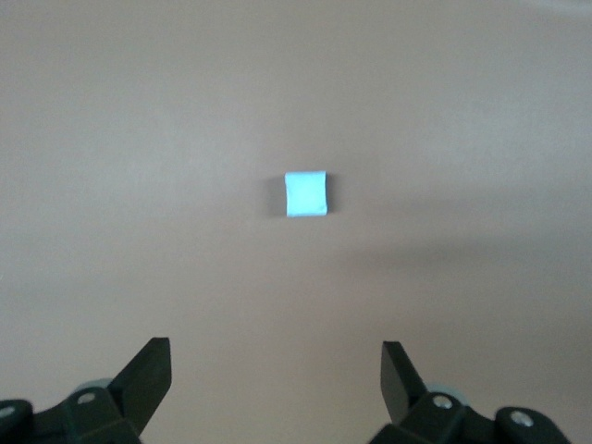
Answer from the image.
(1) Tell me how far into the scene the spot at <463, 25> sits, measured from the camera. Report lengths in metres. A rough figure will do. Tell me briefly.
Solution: 0.54 m, roughly.
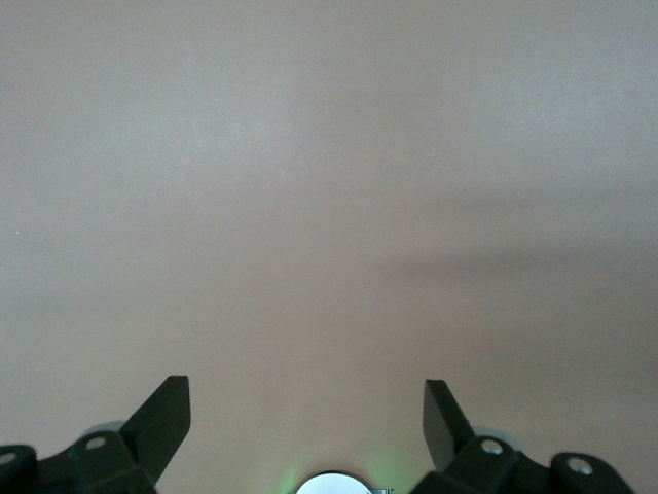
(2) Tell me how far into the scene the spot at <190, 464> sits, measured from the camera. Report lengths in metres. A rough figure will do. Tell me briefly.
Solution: 0.71 m, roughly.
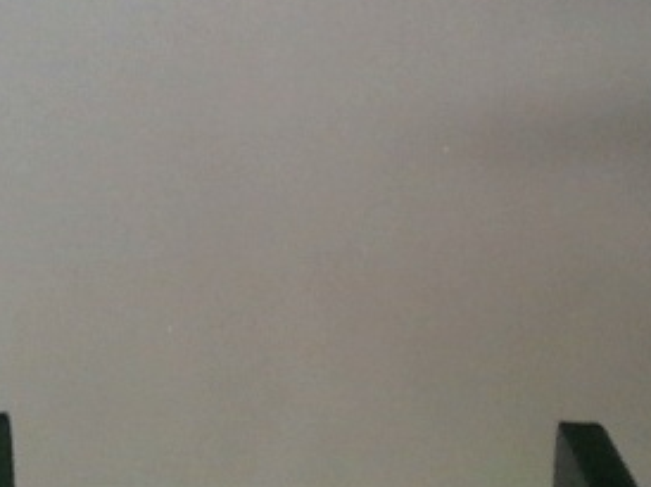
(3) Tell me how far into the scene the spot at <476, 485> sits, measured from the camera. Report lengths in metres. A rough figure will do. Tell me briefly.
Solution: 0.70 m, roughly.
